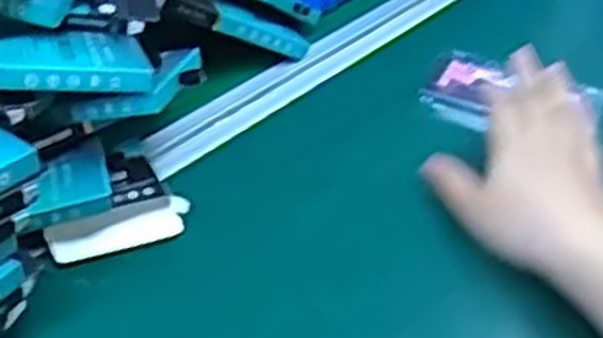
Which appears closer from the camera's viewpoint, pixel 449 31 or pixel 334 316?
pixel 334 316

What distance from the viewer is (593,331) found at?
48.4cm

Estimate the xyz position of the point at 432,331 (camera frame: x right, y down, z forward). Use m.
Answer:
(0.069, 0.086, 0.495)

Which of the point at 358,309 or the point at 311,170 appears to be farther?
the point at 311,170

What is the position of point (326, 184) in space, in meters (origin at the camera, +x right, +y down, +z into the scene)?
(0.016, 0.010, 0.594)

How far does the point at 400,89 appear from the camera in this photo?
723mm

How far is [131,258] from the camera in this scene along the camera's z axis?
0.512 meters

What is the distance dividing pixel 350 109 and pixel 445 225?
0.536 feet

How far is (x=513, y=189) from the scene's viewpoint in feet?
1.764

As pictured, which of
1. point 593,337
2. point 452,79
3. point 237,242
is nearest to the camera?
point 593,337

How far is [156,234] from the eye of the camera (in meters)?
0.531

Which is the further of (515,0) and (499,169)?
(515,0)

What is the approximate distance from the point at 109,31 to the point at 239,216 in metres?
0.135

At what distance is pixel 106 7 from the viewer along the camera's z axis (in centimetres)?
54.6

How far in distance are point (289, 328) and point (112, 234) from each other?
120 mm

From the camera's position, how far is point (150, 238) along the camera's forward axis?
52.9 cm

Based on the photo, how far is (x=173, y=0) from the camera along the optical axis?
62.6cm

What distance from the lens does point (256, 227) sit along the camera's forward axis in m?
0.547

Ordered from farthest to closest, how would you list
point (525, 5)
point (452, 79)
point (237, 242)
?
1. point (525, 5)
2. point (452, 79)
3. point (237, 242)

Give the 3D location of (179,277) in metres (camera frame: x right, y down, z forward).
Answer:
(-0.067, 0.059, 0.502)

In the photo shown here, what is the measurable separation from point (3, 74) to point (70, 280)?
11.6cm

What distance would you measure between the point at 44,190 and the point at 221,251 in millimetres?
106

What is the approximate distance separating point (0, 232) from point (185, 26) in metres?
0.255
